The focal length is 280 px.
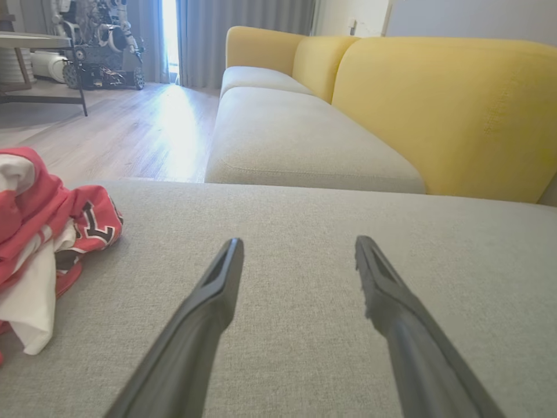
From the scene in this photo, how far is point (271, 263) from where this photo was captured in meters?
0.297

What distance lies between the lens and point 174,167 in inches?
57.04

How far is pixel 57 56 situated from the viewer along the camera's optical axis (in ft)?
9.064

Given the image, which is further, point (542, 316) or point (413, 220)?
point (413, 220)

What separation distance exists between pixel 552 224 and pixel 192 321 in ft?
2.107

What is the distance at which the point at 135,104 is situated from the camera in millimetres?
2426

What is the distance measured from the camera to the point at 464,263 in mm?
323

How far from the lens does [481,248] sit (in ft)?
1.162

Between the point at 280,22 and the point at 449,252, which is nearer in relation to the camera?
the point at 449,252

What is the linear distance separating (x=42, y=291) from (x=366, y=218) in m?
0.357

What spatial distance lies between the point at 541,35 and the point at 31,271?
1.223 m

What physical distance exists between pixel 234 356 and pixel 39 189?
8.45 inches

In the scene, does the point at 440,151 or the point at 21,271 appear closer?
the point at 21,271

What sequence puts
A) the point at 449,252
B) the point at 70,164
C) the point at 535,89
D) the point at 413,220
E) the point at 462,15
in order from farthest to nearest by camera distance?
the point at 70,164, the point at 462,15, the point at 535,89, the point at 413,220, the point at 449,252

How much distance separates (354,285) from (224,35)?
3758 mm

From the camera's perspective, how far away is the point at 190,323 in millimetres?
71

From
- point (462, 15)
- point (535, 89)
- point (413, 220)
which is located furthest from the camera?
point (462, 15)

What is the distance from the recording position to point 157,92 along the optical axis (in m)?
2.961

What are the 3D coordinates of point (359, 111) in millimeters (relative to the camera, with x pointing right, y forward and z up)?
(360, 1252, 431)

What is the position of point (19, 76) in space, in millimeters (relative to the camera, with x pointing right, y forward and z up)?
(-2180, 2452, 1113)

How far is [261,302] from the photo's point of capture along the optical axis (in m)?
0.253

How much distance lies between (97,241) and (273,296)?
0.172m

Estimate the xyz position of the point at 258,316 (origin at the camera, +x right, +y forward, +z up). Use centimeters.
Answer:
(-1.7, 24.0, -9.2)
